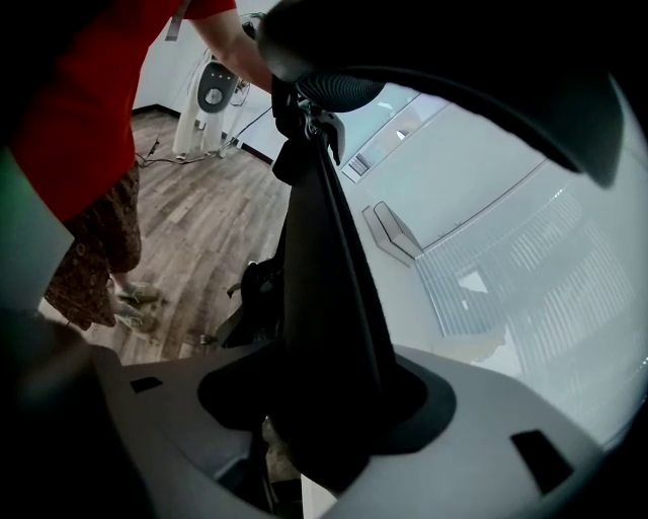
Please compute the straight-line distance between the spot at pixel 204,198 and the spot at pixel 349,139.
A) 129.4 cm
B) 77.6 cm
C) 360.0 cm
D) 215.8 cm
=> D
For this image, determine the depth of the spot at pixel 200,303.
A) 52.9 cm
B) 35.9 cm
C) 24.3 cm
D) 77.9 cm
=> D
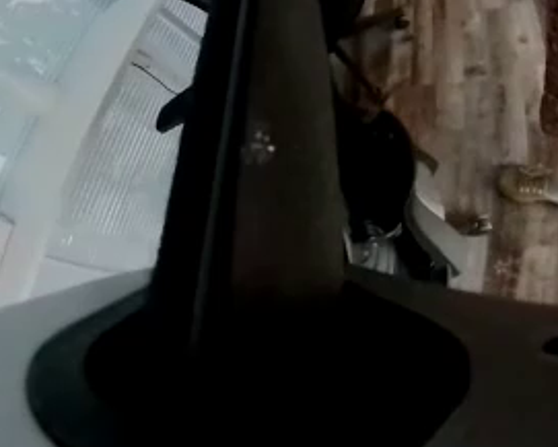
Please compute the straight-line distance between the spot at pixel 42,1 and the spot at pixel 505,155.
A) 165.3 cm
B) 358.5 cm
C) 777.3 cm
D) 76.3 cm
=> A
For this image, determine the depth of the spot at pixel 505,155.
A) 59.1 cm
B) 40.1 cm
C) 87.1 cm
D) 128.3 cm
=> C
